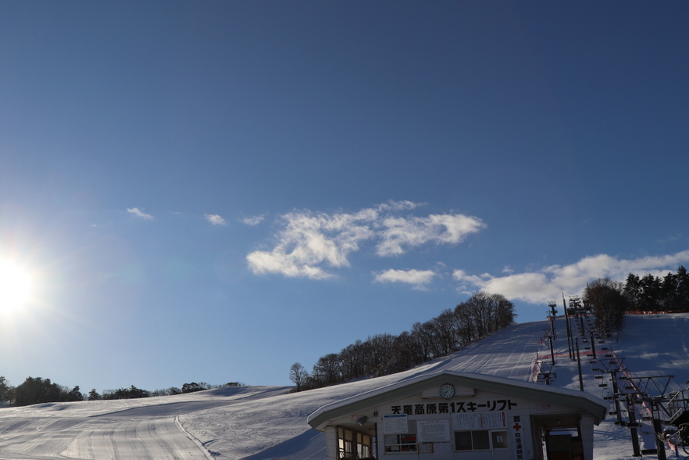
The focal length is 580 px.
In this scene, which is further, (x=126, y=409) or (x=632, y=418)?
(x=126, y=409)

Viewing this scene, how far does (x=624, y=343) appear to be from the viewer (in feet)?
231

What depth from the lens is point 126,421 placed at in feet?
189

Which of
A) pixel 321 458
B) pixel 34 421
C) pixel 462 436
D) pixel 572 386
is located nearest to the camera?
pixel 462 436

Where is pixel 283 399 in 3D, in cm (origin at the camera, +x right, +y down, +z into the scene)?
(-698, 1940, 6476)

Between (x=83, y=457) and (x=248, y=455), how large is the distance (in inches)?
435

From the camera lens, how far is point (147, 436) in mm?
46473

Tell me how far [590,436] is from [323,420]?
446 inches

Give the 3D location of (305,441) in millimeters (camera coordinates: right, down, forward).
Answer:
(-2809, 15164, 40556)

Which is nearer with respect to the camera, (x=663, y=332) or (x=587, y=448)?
(x=587, y=448)

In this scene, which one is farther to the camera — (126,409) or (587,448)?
(126,409)

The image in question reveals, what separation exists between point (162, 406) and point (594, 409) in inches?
2312

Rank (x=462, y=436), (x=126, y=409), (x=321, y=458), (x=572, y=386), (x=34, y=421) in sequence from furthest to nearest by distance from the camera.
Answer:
(x=126, y=409)
(x=34, y=421)
(x=572, y=386)
(x=321, y=458)
(x=462, y=436)

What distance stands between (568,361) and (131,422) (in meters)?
45.1

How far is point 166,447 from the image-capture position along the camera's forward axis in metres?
40.7

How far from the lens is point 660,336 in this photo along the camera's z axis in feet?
241

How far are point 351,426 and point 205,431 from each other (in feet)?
78.2

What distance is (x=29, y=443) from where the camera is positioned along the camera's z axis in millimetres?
43096

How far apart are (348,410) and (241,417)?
102 feet

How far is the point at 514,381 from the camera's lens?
78.1 feet

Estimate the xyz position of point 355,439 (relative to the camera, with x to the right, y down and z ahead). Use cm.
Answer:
(53, 1146, 3121)

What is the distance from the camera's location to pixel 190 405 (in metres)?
70.8

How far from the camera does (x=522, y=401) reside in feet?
78.2
